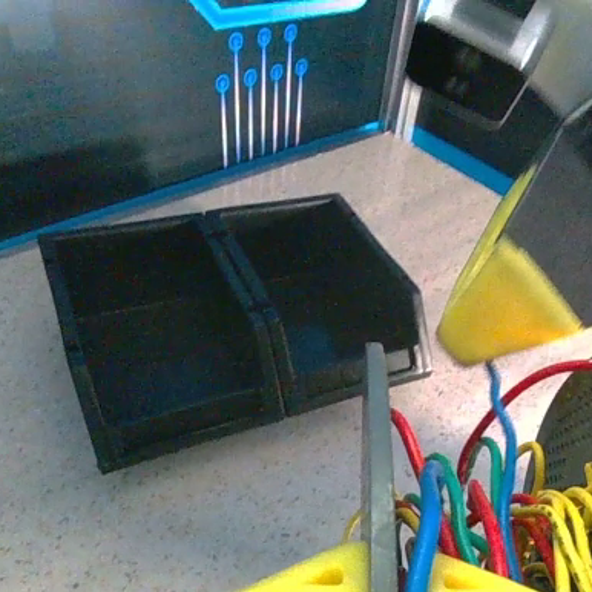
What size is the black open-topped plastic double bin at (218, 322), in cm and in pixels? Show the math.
Real size ~ 23.8 cm
Edge pixels: (67, 356), (390, 259)
Apparent size = sqrt((390 - 67)**2 + (356 - 259)**2) = 337 px
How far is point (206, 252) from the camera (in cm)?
45.2
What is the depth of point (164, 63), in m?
0.57
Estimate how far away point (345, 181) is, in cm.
69.5
